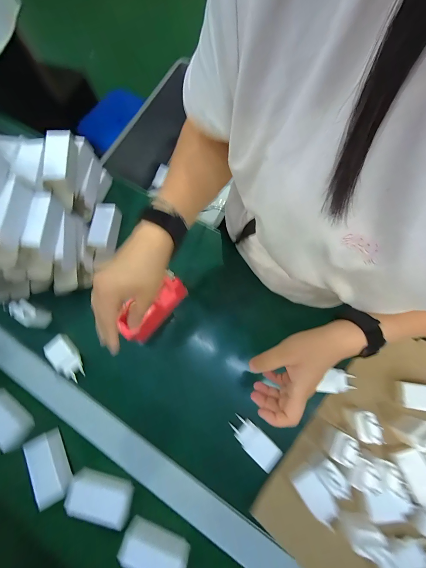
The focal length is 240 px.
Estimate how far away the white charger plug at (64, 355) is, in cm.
44.4
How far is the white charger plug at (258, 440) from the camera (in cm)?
38.2
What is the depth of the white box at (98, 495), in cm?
38.5
